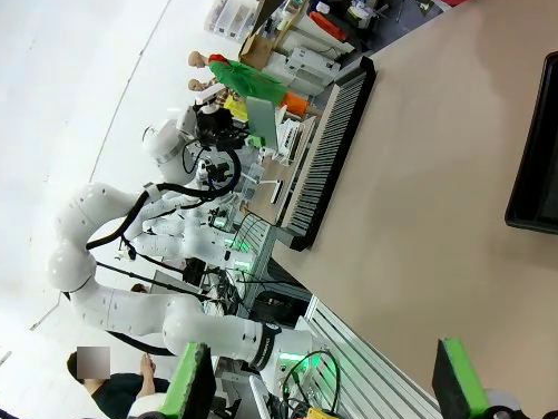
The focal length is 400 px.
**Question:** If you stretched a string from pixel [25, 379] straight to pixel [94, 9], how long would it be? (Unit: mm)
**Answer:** Roughly 4690 mm.

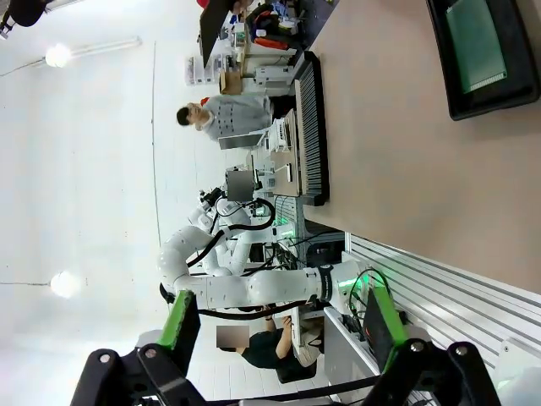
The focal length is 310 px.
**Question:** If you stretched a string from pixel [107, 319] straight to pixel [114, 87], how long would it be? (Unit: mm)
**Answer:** Roughly 4513 mm.

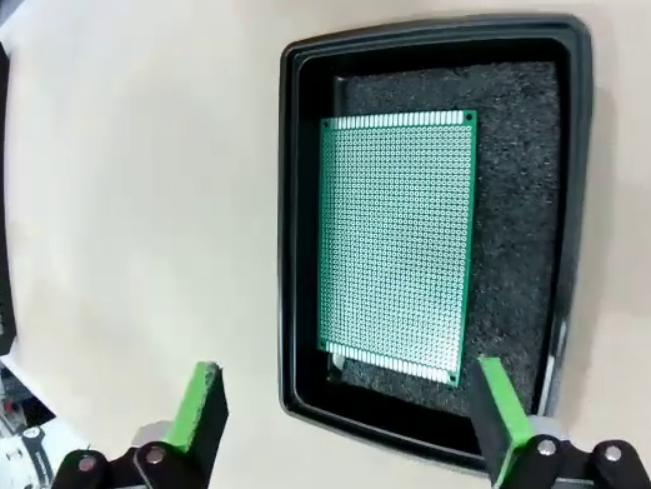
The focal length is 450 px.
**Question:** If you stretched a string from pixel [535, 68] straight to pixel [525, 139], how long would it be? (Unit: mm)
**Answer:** Roughly 30 mm.

